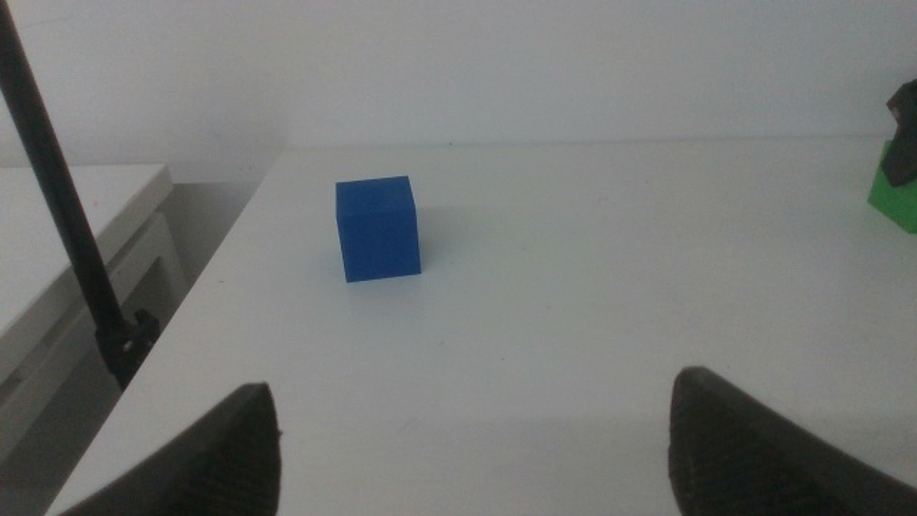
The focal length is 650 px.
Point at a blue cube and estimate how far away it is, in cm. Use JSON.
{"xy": [377, 212], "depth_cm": 42.0}
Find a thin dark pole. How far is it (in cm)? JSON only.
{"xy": [17, 80], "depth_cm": 39.9}
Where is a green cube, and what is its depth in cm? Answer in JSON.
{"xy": [893, 201], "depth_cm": 47.7}
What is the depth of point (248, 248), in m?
0.499
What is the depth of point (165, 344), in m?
0.401
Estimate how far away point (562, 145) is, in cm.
64.8
